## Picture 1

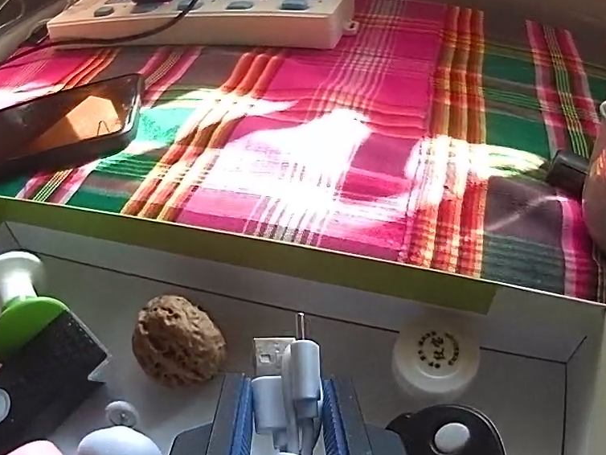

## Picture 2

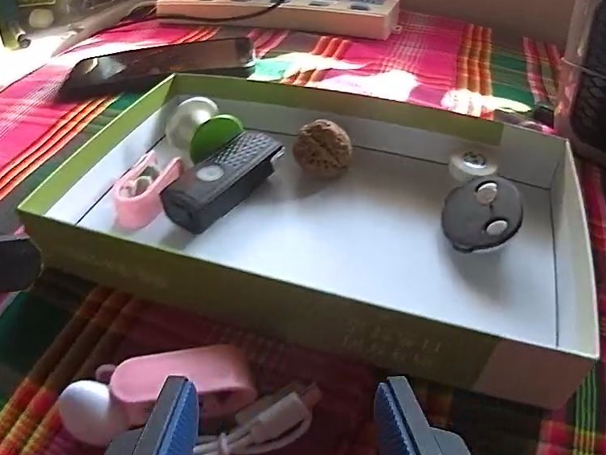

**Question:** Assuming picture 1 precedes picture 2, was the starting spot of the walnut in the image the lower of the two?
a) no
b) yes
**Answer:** b) yes

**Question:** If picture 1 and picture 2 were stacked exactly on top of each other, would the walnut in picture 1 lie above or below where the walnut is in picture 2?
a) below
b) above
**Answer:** a) below

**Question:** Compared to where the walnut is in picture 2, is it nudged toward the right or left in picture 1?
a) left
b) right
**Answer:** a) left

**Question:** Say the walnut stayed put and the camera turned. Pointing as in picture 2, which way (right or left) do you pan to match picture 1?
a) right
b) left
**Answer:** a) right

